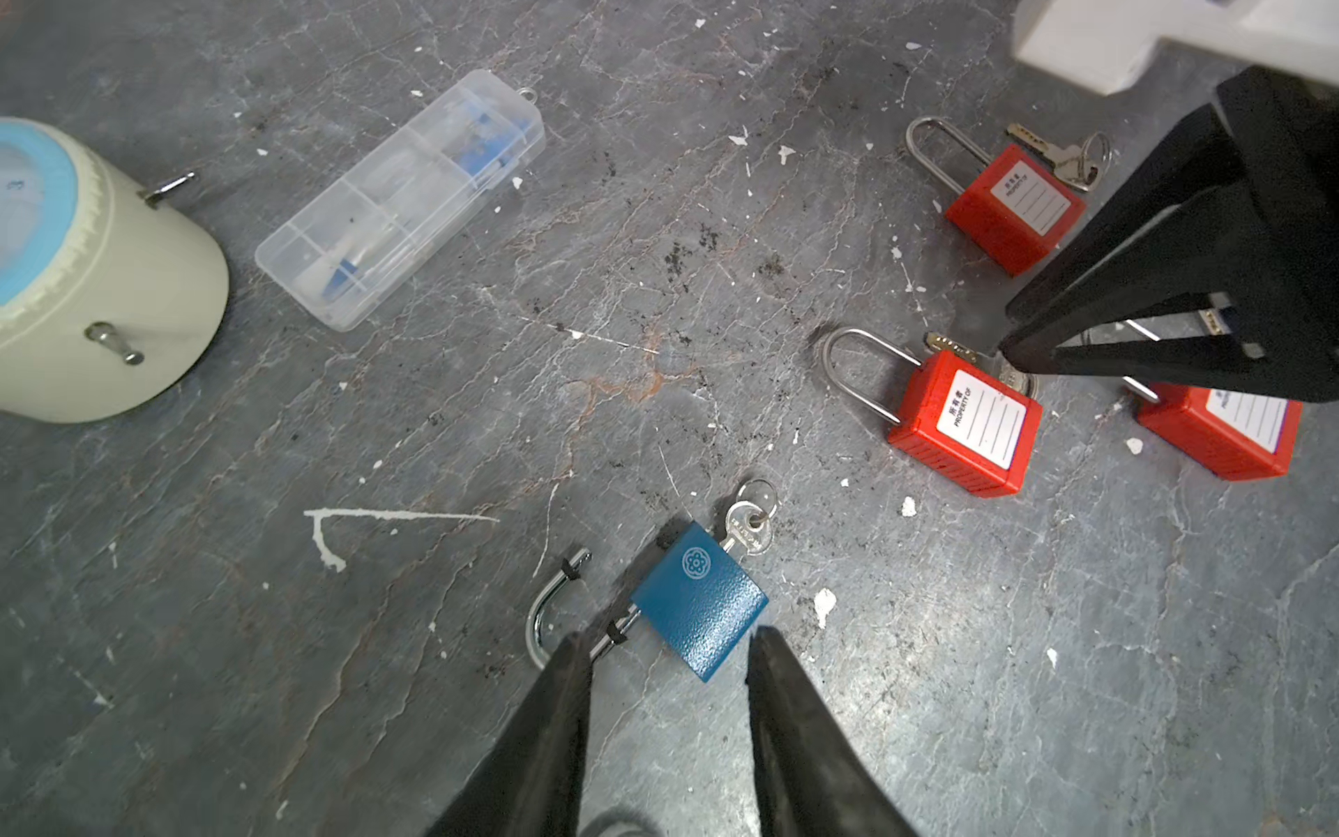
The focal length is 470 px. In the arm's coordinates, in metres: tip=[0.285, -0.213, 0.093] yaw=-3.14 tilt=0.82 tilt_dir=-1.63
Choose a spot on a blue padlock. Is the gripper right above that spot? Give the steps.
Blue padlock: at (699, 605)
Where the gripper would land: (650, 632)
Error right in the image ≈ 0.016 m
Error up in the image ≈ 0.008 m
Image right, in the arm's axes = (cos(yaw), sin(yaw)) = (cos(-3.14), sin(-3.14)) = (-1.000, -0.002)
Image up, in the arm's axes = (-sin(yaw), cos(yaw)) = (0.002, -1.000)
Move = error right × image right + error up × image up = 0.016 × (-1.000, -0.002) + 0.008 × (0.002, -1.000) = (-0.016, -0.008) m
Goal = tip + move = (0.285, -0.213) + (-0.016, -0.008) = (0.269, -0.221) m
Length of the move = √((-0.016)² + (-0.008)²) = 0.018 m
Lined up (within 0.02 m)? 0.018 < 0.02, so yes
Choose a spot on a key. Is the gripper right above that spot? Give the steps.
Key: at (750, 532)
Where the gripper would land: (650, 632)
Error right in the image ≈ 0.037 m
Error up in the image ≈ 0.031 m
Image right, in the arm's axes = (cos(yaw), sin(yaw)) = (cos(-3.14), sin(-3.14)) = (-1.000, -0.002)
Image up, in the arm's axes = (-sin(yaw), cos(yaw)) = (0.002, -1.000)
Move = error right × image right + error up × image up = 0.037 × (-1.000, -0.002) + 0.031 × (0.002, -1.000) = (-0.037, -0.031) m
Goal = tip + move = (0.285, -0.213) + (-0.037, -0.031) = (0.248, -0.244) m
Length of the move = √((-0.037)² + (-0.031)²) = 0.048 m
Lined up (within 0.02 m)? 0.048 ≥ 0.02, so no
